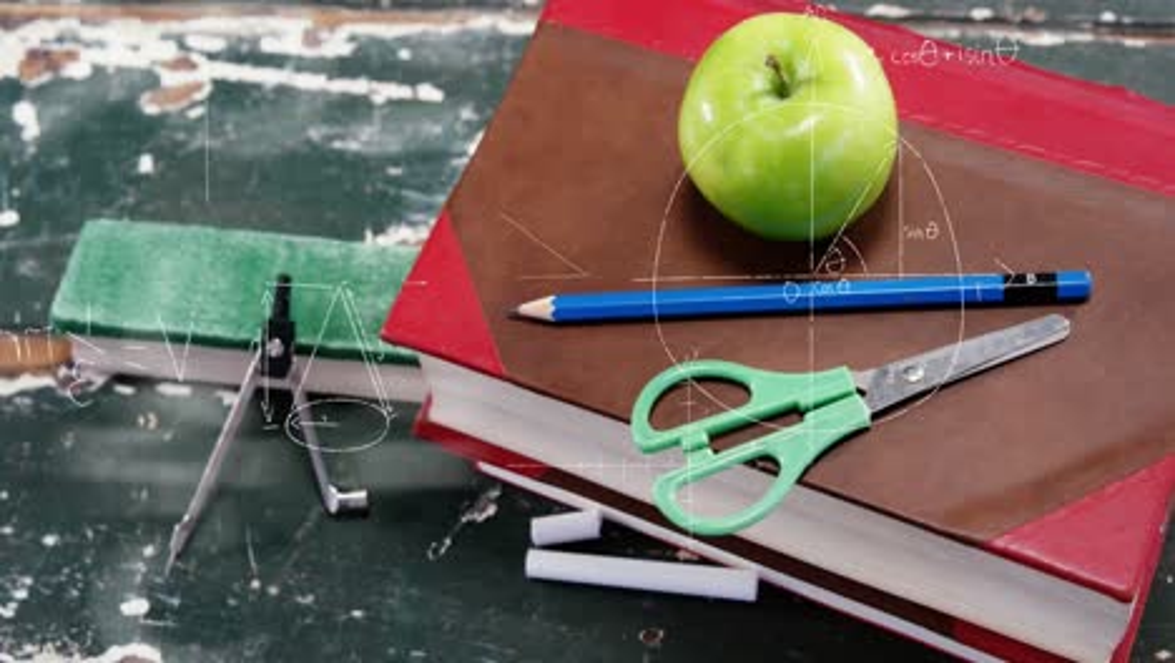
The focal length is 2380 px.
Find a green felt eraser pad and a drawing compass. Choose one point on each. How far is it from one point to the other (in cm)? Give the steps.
Green felt eraser pad: pixel (229, 287), depth ≈ 83.0 cm
Drawing compass: pixel (267, 377), depth ≈ 82.4 cm
Difference across the image ≈ 3.4 cm
Depth difference = 83.0 - 82.4 = 0.6 cm
Straight-line distance = √(difference across the image² + depth difference²) = √(3.4² + 0.6²) = 3.5 cm
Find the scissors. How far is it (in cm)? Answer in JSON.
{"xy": [819, 410], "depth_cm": 71.4}
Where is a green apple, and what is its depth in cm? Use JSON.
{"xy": [789, 126], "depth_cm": 70.2}
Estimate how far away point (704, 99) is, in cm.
72.2
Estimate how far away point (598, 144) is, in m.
0.772
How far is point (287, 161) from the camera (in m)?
0.897
